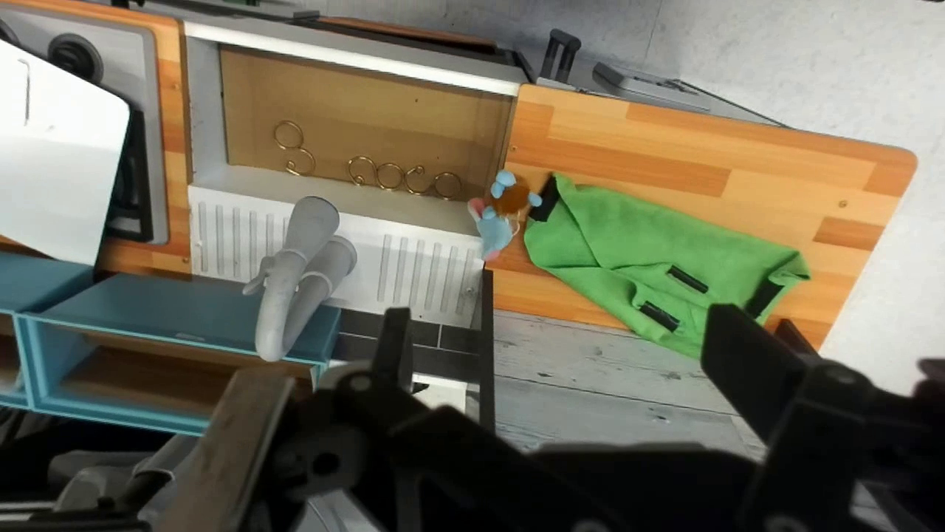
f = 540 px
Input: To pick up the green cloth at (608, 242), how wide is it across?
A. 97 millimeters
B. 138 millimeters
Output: B
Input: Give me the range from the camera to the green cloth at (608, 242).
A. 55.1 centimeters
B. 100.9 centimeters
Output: A
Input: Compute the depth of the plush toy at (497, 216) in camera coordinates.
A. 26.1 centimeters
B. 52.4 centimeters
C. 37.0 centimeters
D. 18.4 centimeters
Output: B
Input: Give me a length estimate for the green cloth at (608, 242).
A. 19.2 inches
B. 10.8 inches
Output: B
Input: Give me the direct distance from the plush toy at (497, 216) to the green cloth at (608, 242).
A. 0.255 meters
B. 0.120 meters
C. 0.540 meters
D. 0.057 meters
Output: B
